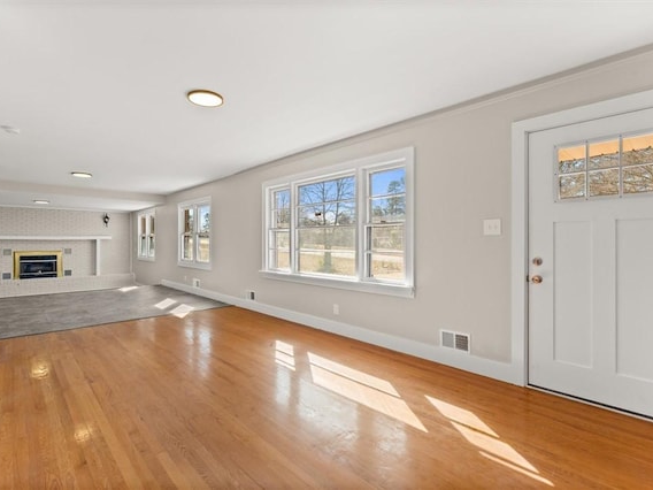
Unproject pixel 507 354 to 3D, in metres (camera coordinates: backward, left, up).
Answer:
(-2.75, -1.44, -0.88)

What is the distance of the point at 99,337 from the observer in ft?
12.8

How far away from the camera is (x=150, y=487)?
151 centimetres

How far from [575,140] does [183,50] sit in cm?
273

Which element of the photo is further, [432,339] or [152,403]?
[432,339]

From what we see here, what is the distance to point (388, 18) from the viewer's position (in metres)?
1.83

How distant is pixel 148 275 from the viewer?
9.54 metres

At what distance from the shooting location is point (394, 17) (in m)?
1.83

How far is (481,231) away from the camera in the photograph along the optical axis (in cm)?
292

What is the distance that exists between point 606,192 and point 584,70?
86 cm

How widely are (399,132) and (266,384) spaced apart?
8.87ft

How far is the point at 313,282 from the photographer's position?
443 cm

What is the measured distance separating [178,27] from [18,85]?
1607 mm

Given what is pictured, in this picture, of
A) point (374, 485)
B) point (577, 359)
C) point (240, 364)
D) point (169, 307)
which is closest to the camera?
point (374, 485)

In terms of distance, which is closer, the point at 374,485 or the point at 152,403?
the point at 374,485

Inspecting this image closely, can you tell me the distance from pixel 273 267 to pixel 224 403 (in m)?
3.01

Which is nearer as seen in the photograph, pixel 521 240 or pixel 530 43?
pixel 530 43

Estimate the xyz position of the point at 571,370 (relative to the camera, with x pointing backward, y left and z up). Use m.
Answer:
(-2.48, -1.75, -0.90)

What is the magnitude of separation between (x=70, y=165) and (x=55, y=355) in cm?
316

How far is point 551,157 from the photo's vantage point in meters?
2.58

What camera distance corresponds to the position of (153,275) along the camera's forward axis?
9.21 metres

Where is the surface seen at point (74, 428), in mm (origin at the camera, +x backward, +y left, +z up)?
(-1966, 1522, -1104)

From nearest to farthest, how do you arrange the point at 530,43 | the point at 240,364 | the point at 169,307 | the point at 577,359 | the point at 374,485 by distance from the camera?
the point at 374,485
the point at 530,43
the point at 577,359
the point at 240,364
the point at 169,307
